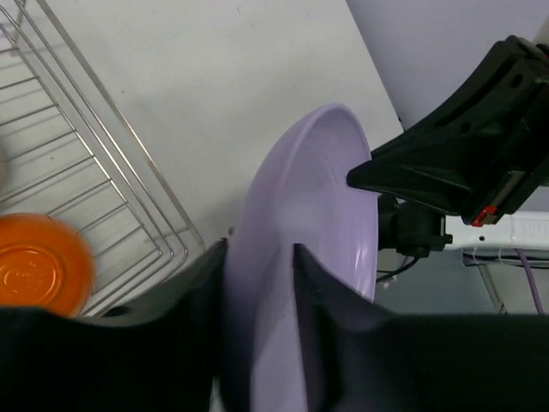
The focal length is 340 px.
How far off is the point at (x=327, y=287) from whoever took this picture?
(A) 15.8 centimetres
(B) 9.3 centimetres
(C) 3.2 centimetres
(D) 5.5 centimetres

B

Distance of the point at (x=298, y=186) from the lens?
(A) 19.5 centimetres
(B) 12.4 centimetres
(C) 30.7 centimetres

A

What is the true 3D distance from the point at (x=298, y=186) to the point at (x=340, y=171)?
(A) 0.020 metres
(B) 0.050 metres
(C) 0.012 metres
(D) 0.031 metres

B

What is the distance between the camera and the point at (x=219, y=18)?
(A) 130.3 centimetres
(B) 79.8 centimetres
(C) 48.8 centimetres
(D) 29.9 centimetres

C

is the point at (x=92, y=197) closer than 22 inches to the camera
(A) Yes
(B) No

A

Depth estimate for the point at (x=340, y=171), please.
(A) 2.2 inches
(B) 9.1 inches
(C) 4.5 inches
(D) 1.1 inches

B

